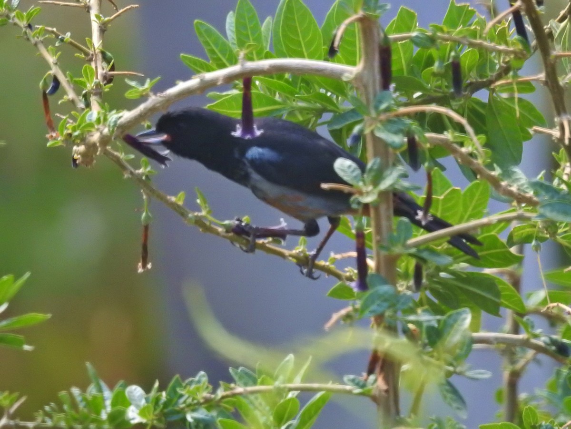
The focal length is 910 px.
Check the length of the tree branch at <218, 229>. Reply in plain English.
Probably 9.1 centimeters.
